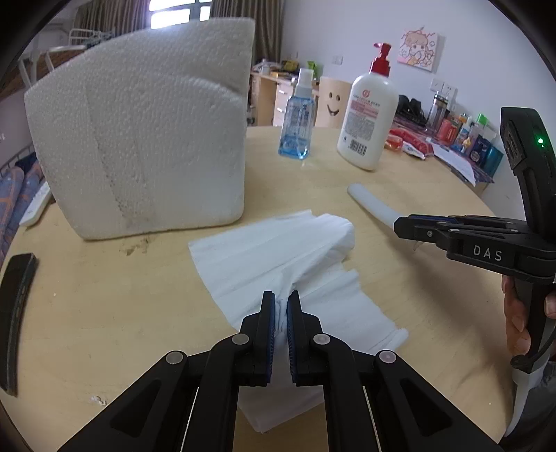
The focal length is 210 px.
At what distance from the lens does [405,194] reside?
0.862 ft

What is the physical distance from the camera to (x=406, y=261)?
17.6cm

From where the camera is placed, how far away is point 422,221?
0.145 meters

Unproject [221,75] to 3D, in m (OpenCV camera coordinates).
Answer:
(-0.033, -0.094, 0.091)

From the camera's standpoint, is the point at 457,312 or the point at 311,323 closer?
the point at 311,323

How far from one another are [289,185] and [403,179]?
0.668ft

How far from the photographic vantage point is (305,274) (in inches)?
5.76

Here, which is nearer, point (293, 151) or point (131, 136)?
point (131, 136)

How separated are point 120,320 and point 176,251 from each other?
71 millimetres

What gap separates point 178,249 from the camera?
15.9cm

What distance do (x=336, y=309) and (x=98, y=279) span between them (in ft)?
0.617

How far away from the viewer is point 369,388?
0.199ft

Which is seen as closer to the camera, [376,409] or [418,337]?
[376,409]

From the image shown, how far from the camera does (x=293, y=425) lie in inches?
3.40

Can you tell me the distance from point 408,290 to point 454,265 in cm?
9.1

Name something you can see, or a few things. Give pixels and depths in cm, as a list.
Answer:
- crumpled white tissue sheet (271, 250): 16.4 cm
- white pump lotion bottle (368, 118): 23.6 cm
- foam tube (368, 205): 21.2 cm
- blue spray bottle (297, 122): 24.8 cm
- round wooden table (104, 296): 12.0 cm
- big white styrofoam block (139, 132): 9.9 cm

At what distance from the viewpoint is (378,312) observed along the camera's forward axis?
0.453ft

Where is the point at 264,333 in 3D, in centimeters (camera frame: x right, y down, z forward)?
(-0.6, 3.8, 8.5)
